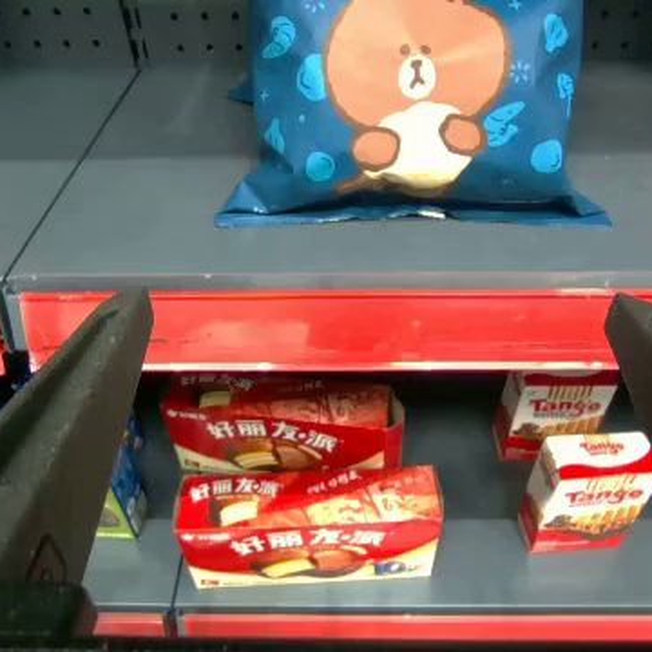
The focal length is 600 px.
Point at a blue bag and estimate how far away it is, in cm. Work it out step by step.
Position in the image: (410, 89)
Edge pixels: (254, 113), (569, 113)
Size in the image = 569 - 254 = 315 px
Physical size ≈ 17.5 cm
Depth = focal length × physical size / size in the image = 600 × 17.5 / 315 = 33.3 cm
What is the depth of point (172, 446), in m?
0.694
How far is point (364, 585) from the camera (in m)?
0.600
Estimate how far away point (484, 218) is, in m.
0.337
